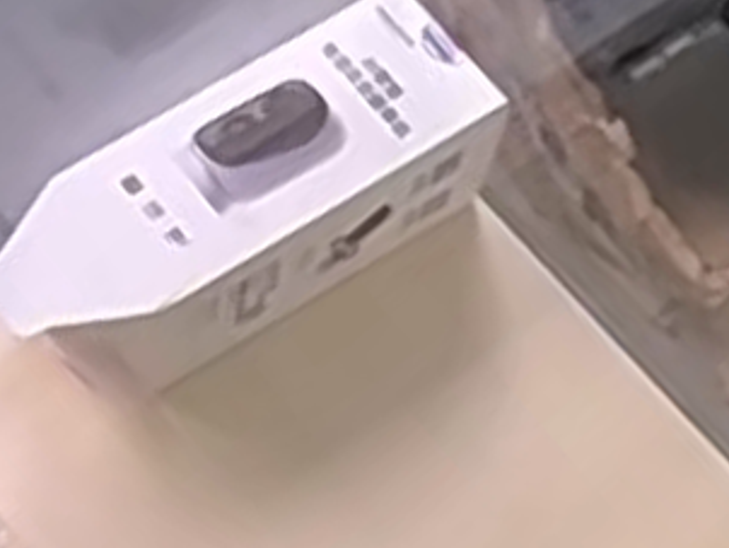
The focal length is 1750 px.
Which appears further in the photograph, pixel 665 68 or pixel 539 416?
pixel 665 68

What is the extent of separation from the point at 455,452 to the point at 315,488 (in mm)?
66

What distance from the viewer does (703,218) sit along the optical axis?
158.0 cm

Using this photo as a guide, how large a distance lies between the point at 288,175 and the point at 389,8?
0.354 ft

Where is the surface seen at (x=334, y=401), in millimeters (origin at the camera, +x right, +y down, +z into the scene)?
(-14, 59, 801)

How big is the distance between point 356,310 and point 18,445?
0.553 ft

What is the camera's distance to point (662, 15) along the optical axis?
1.539 meters

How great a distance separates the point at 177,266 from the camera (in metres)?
0.746

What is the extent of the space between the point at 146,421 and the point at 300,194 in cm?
12.4

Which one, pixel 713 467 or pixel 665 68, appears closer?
pixel 713 467

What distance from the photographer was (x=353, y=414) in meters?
0.799

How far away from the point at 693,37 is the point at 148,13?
830 mm

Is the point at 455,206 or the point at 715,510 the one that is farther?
the point at 455,206

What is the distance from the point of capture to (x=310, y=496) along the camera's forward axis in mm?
783

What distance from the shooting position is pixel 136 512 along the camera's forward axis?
30.02 inches

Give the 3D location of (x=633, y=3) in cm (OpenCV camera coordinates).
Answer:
(23.1, -23.2, 154.8)

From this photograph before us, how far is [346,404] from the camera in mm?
801

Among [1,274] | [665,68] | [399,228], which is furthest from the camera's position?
[665,68]

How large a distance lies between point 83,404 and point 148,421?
0.031 m

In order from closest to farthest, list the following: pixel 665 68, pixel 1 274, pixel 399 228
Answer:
pixel 1 274 < pixel 399 228 < pixel 665 68

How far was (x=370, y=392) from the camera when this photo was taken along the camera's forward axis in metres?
0.803

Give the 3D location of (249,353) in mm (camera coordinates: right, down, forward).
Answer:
(-53, 37, 805)

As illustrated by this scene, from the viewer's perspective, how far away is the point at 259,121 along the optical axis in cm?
78.6
